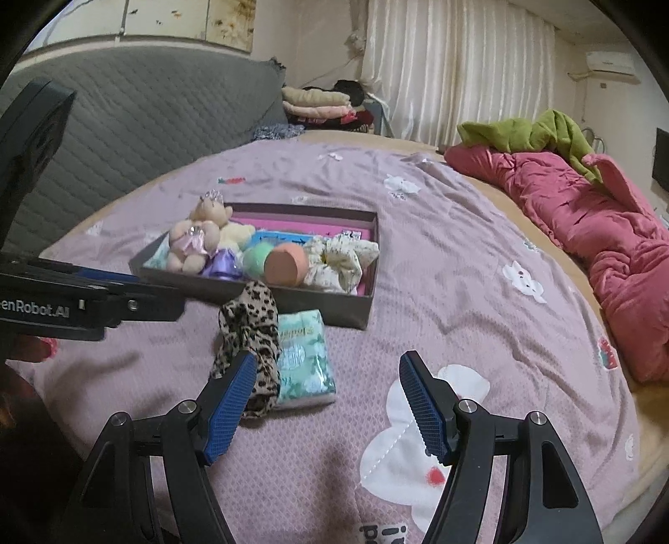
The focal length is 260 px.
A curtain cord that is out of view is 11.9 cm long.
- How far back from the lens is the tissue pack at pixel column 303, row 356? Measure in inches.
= 7.3
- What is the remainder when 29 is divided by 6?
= The remainder is 5.
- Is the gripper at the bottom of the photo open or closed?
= It is open.
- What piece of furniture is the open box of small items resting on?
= Bed
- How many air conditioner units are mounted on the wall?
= There is one air conditioner unit on the wall.
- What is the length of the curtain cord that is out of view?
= The curtain cord is 11.9 cm long.
